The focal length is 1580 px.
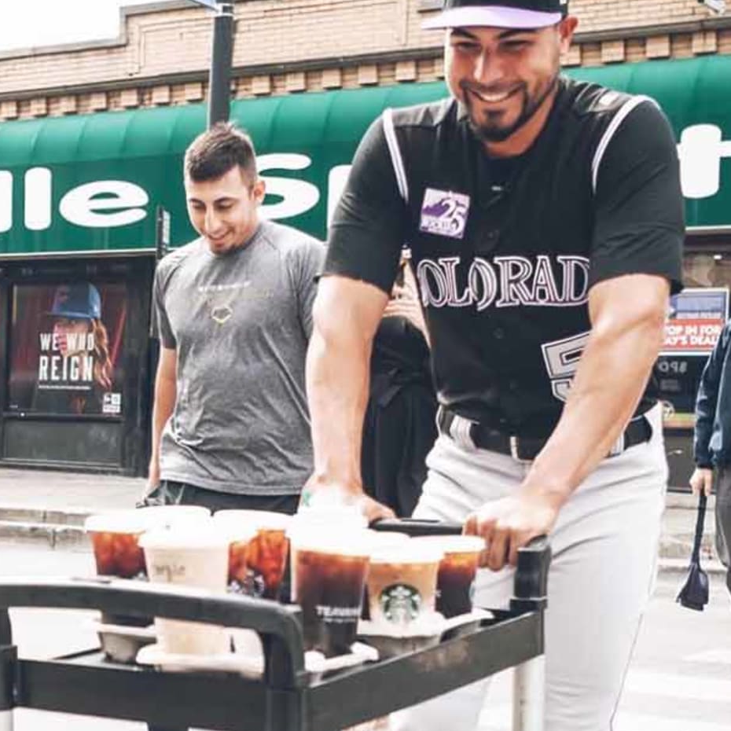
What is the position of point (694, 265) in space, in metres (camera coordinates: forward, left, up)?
(15.03, -3.11, 0.95)

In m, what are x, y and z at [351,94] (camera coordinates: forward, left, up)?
(16.63, 0.14, 2.84)

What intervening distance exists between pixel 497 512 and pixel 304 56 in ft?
48.8

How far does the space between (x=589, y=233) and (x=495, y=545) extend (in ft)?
2.46

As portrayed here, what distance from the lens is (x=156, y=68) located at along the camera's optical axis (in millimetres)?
18148

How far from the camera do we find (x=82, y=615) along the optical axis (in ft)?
27.2

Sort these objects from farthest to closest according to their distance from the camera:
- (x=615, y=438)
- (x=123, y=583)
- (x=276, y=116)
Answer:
(x=276, y=116), (x=615, y=438), (x=123, y=583)

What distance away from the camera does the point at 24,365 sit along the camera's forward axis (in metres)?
19.0

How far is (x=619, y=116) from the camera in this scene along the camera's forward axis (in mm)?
3018

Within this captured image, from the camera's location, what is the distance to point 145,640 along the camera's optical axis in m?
2.23

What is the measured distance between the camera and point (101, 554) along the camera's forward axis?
234cm

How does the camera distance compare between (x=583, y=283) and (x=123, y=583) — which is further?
(x=583, y=283)

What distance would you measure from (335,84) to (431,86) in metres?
1.25

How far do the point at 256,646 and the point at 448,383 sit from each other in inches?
45.2

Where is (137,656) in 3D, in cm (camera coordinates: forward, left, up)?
(216, 31, -40)

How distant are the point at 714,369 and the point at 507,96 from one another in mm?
4750

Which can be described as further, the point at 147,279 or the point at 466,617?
the point at 147,279

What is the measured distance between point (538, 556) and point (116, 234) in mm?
15373

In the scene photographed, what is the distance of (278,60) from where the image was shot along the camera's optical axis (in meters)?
17.2

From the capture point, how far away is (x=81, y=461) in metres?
18.4

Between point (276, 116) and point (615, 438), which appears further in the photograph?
point (276, 116)

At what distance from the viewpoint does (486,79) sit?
9.58 ft

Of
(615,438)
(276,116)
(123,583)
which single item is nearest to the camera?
(123,583)
